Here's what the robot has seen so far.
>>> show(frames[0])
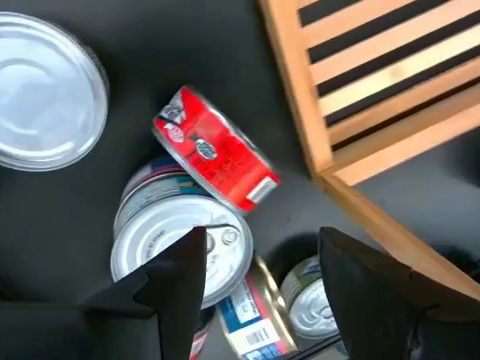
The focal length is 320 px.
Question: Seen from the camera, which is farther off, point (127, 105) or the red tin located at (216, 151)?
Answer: Point (127, 105) is farther.

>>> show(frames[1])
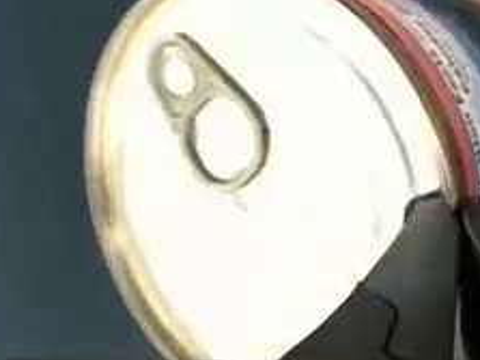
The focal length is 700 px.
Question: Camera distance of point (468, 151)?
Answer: Approximately 11.6 cm.

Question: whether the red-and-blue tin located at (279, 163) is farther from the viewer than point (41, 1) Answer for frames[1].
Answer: nope

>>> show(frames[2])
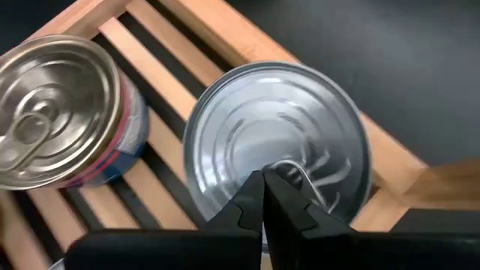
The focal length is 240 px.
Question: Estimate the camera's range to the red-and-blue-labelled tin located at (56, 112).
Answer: That's 12.8 cm.

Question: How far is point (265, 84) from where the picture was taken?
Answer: I'd estimate 12.0 cm.

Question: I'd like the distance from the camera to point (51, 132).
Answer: Somewhere near 12.5 cm.

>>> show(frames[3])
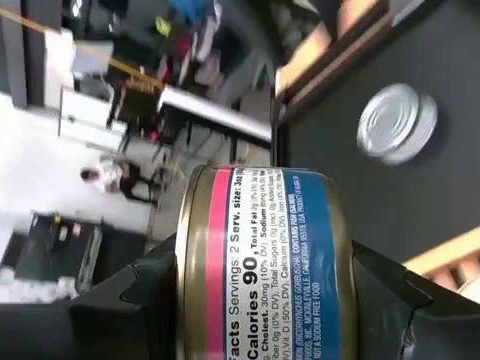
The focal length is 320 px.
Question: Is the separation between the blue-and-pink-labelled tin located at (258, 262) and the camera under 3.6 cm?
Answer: nope

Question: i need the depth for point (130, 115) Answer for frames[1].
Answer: Estimated at 13.9 cm.

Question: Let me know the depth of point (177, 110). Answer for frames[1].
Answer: Looks like 13.2 cm.

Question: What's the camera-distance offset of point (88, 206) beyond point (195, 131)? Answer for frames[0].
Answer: The gap is 8.5 cm.

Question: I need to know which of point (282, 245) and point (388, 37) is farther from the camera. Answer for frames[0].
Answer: Point (282, 245), I'd say.

